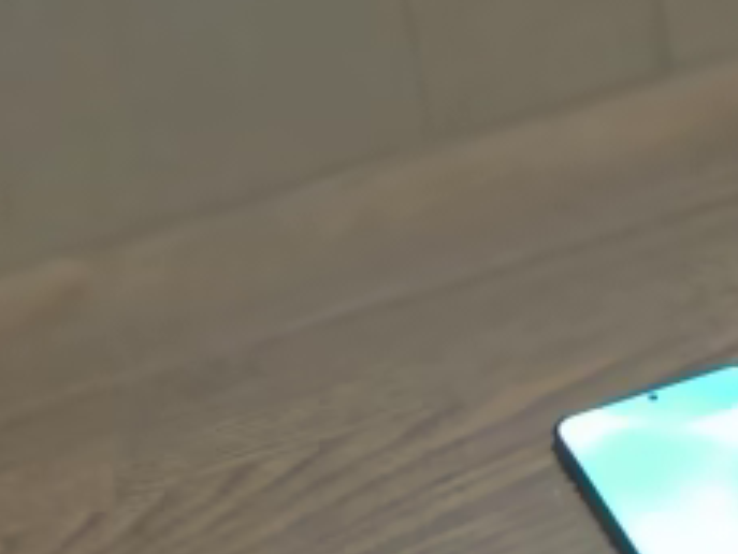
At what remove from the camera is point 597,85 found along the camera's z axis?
0.65 m

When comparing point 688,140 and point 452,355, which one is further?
point 688,140

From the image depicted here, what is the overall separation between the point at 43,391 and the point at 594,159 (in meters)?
0.31

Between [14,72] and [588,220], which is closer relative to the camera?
[588,220]

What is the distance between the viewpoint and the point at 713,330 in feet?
1.36

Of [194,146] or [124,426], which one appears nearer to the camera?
[124,426]

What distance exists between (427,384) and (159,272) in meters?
0.20

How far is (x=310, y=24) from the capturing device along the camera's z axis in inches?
23.35

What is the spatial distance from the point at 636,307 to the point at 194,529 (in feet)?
0.66

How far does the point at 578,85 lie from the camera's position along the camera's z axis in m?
0.64

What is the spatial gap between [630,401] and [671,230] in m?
0.14

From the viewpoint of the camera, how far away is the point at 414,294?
487 millimetres

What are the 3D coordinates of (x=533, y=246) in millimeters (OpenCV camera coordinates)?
(75, -14, 500)

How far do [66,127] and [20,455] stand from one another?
221mm

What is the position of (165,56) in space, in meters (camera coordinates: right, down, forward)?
(-0.114, -0.123, 0.582)

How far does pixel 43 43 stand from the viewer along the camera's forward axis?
563 mm

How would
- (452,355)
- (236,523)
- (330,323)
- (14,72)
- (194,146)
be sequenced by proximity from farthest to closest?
(194,146) → (14,72) → (330,323) → (452,355) → (236,523)

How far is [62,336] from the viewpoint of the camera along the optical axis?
52.3 cm

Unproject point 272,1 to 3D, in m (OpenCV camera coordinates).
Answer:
(-0.055, -0.152, 0.583)

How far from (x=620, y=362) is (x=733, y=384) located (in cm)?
4.9

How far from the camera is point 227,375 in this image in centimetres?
45.9

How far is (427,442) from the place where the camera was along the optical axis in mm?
390

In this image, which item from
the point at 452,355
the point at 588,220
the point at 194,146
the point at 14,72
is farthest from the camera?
the point at 194,146
